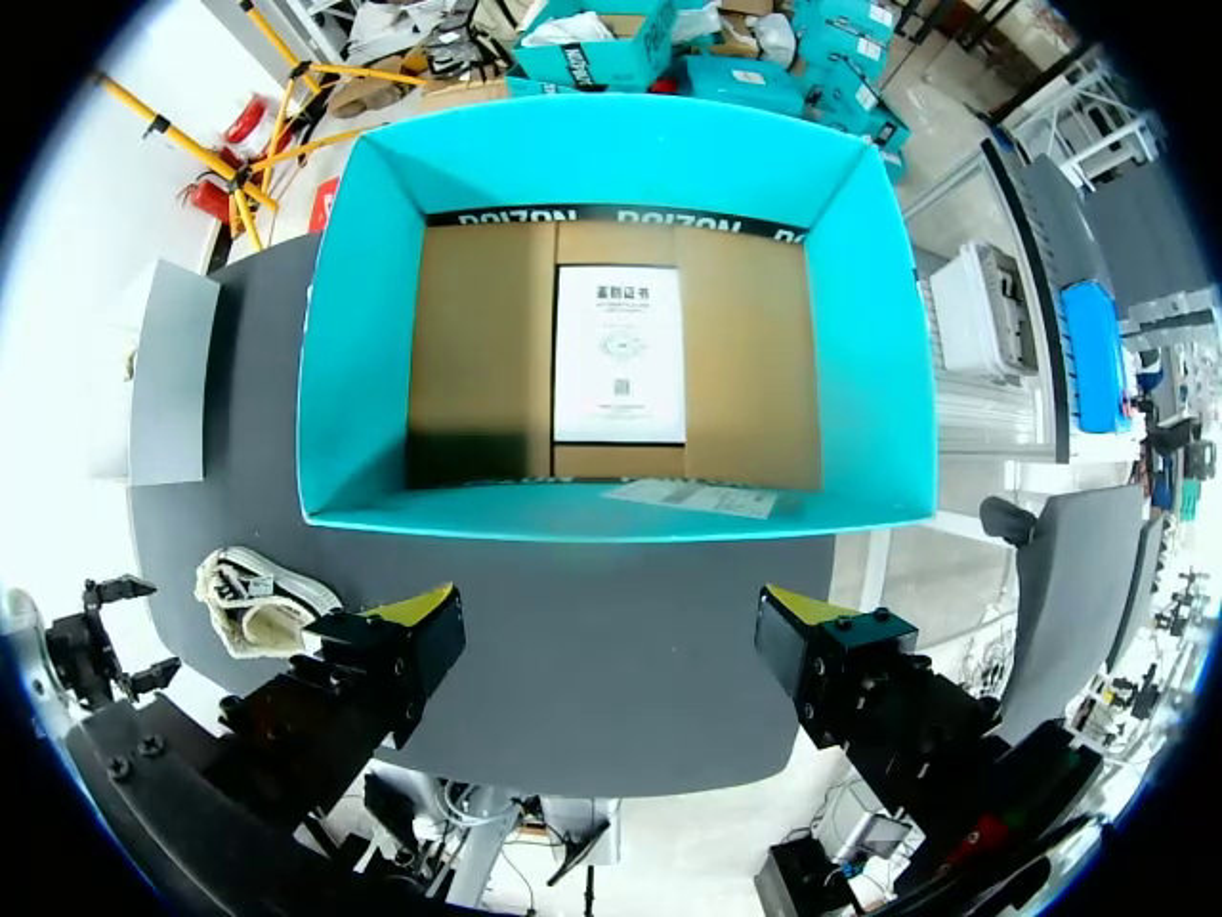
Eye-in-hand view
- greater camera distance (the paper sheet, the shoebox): the paper sheet
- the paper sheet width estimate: 11.3 centimeters
